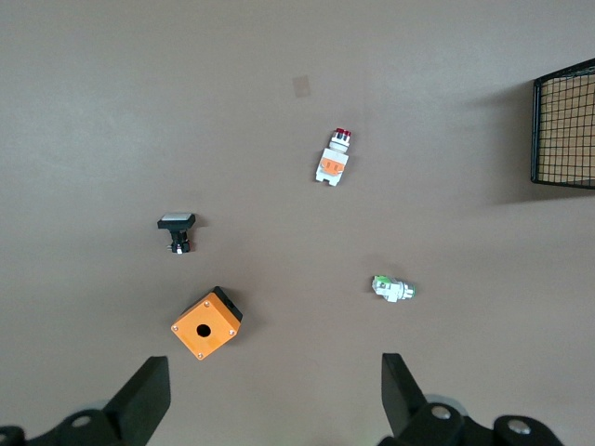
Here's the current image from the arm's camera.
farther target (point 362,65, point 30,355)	point 30,355
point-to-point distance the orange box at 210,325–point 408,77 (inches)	18.8
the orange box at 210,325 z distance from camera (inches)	21.5
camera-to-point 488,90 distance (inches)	21.2
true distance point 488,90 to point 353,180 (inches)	9.5
